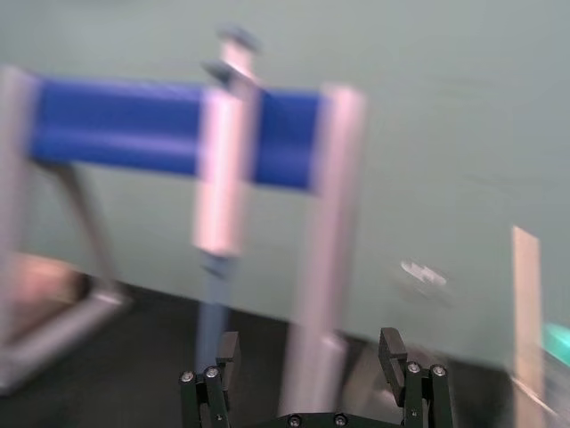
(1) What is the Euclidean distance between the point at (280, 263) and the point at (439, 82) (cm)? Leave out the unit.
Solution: 43.5
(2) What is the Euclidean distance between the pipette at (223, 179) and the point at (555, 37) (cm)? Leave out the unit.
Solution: 52.9
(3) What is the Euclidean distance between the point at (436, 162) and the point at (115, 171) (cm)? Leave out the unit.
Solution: 66.4
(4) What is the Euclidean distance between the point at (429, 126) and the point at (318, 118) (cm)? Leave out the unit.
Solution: 38.6
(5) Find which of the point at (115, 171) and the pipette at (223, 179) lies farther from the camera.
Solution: point at (115, 171)
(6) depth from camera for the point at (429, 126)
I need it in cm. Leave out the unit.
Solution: 55.4
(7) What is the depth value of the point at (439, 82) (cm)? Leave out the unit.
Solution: 53.1
